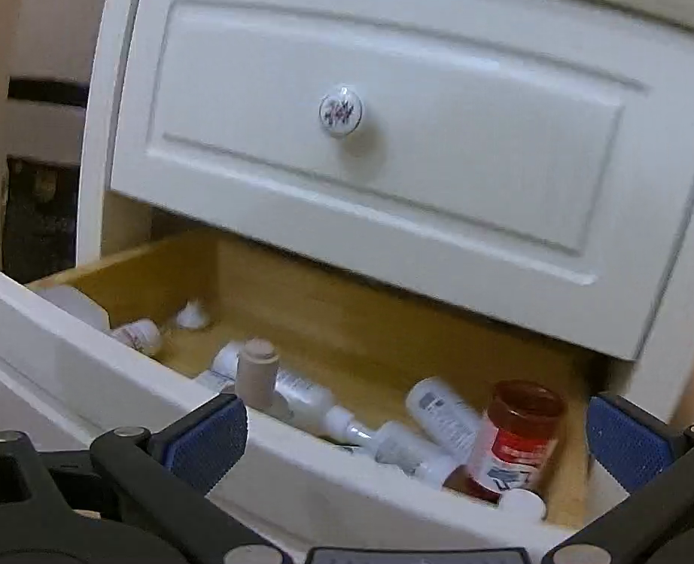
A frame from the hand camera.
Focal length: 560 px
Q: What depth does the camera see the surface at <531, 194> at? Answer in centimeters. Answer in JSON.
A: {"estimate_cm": 29.6}
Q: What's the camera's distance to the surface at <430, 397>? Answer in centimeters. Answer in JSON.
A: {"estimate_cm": 35.6}
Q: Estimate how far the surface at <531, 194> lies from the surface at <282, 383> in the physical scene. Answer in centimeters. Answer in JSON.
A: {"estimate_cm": 20.4}
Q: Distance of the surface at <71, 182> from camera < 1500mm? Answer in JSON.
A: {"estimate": true}
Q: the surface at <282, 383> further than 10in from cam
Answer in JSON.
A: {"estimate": true}
